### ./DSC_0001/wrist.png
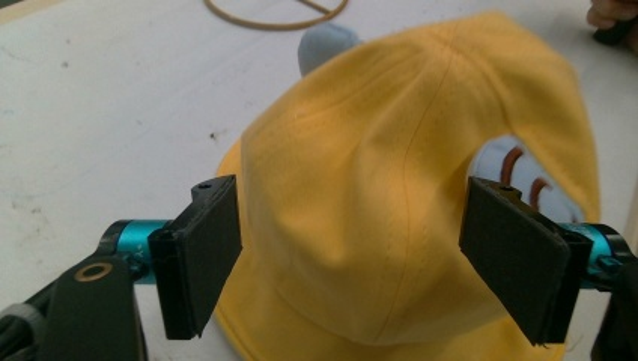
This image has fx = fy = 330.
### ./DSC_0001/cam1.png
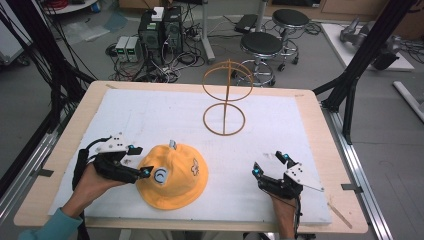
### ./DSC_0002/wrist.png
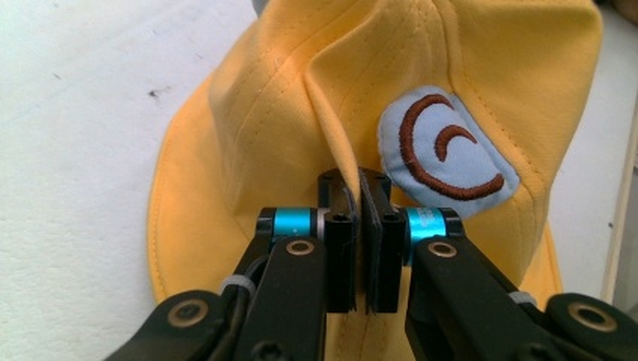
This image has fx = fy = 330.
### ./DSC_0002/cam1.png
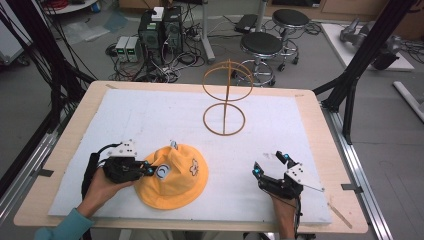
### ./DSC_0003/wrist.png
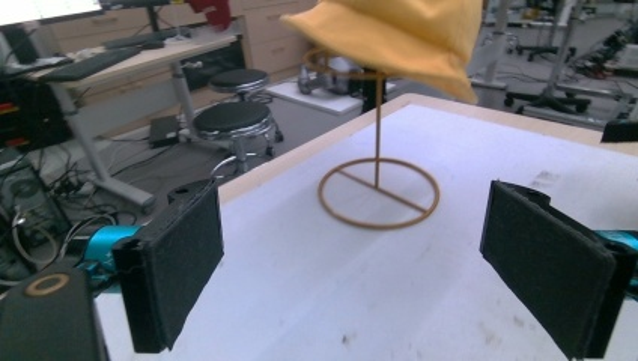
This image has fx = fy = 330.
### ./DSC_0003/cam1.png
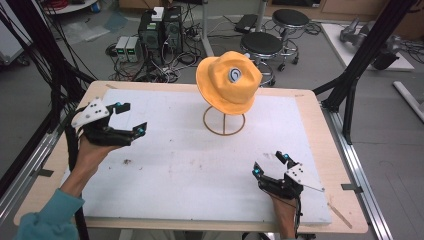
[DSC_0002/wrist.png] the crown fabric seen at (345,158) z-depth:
4 inches
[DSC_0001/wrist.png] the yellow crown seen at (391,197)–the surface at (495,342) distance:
5 inches
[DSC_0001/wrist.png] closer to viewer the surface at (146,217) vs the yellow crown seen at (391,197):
the yellow crown seen at (391,197)
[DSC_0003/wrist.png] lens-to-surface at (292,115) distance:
93 inches
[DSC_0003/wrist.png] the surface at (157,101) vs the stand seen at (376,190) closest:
the stand seen at (376,190)
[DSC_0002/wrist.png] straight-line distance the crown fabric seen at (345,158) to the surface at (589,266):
6 inches
